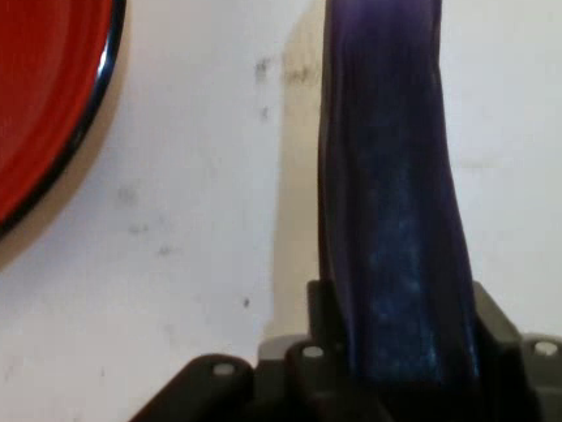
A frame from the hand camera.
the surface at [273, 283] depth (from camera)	29.9 centimeters
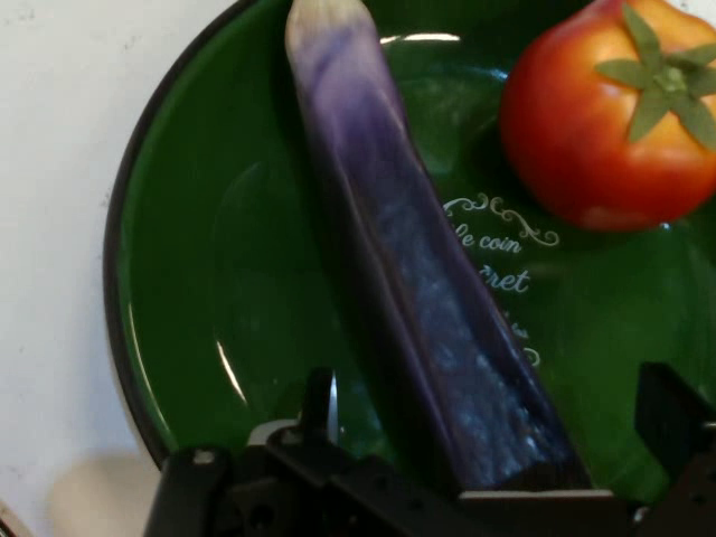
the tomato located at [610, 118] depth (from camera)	19.5 centimeters
